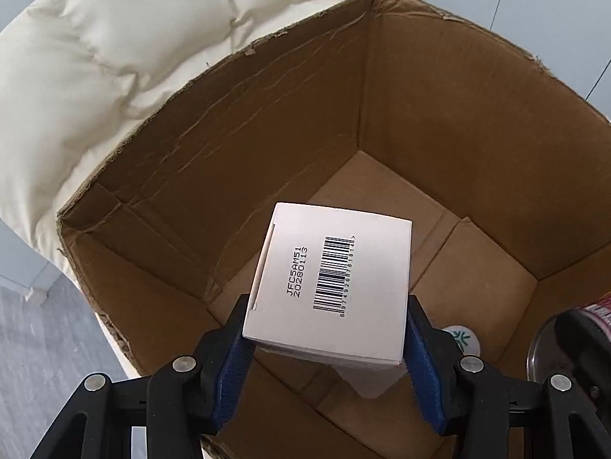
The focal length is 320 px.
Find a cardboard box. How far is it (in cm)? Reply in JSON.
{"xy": [389, 105], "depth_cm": 29.9}
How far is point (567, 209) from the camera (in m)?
0.222
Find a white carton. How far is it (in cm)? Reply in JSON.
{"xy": [329, 294], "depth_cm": 9.7}
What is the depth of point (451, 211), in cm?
35.1
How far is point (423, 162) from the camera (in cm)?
32.8
